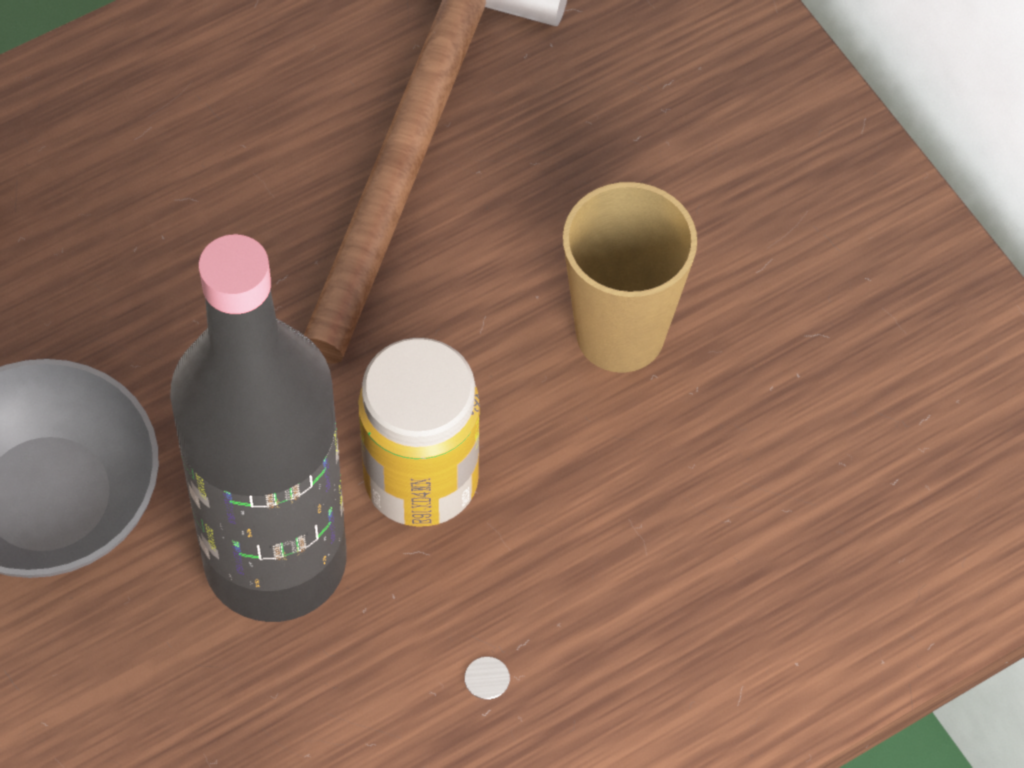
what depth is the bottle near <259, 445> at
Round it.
The bottle near <259, 445> is at a depth of 1.3 m.
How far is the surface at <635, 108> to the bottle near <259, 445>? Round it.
The surface at <635, 108> and the bottle near <259, 445> are 0.4 m apart.
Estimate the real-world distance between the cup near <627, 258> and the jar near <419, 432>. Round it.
Measured in 3D, the distance from the cup near <627, 258> to the jar near <419, 432> is 0.2 m.
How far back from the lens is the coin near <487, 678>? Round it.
The camera depth at the coin near <487, 678> is 1.4 m.
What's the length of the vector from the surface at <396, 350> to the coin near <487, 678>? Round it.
As the crow flies, the surface at <396, 350> to the coin near <487, 678> is 0.2 m.
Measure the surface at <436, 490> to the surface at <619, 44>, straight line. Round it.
A string stretched from the surface at <436, 490> to the surface at <619, 44> would measure 0.3 m.
